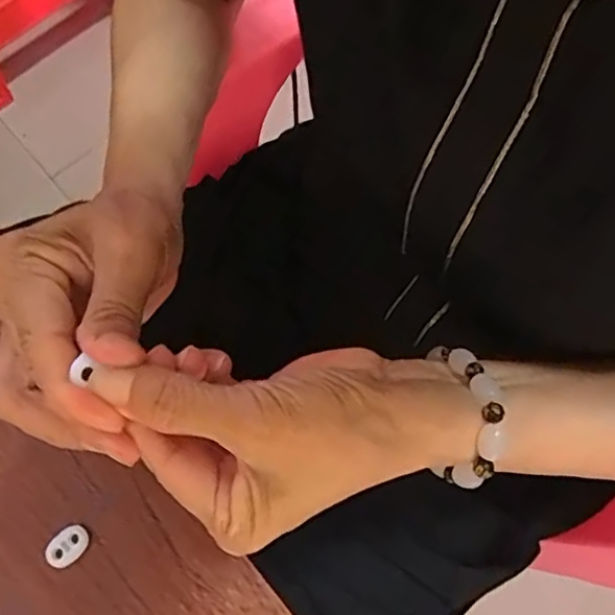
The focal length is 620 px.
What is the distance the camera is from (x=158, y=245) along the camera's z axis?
25.3 centimetres

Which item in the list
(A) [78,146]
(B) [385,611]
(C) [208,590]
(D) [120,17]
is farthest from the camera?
(A) [78,146]

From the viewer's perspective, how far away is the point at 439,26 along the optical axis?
14.76 inches

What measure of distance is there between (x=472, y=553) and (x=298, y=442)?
302 mm

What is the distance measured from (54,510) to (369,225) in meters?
0.26

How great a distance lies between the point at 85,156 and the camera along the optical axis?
0.97 meters

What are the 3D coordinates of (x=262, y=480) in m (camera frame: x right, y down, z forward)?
(-0.016, 0.062, 0.221)

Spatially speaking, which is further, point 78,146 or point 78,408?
point 78,146

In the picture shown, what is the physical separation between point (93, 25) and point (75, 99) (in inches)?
5.42

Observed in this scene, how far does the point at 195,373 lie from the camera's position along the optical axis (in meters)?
0.24

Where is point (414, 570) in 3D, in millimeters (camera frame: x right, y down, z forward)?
(81, 201, 470)

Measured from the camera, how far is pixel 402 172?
41.1 cm

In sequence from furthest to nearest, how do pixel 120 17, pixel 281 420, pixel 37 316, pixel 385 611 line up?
pixel 385 611, pixel 120 17, pixel 37 316, pixel 281 420

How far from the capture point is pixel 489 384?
0.803 ft

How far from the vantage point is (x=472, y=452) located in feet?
0.77

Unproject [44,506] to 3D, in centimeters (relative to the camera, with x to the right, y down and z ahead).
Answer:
(-13.9, 10.5, 32.0)

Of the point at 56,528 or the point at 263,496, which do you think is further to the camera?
the point at 56,528

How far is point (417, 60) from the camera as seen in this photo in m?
0.39

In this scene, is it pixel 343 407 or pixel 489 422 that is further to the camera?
pixel 489 422

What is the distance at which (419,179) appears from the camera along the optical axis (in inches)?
9.51

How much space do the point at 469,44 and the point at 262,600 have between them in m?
0.34

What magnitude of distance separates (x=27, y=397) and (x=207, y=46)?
9.35 inches

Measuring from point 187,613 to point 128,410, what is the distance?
0.15m
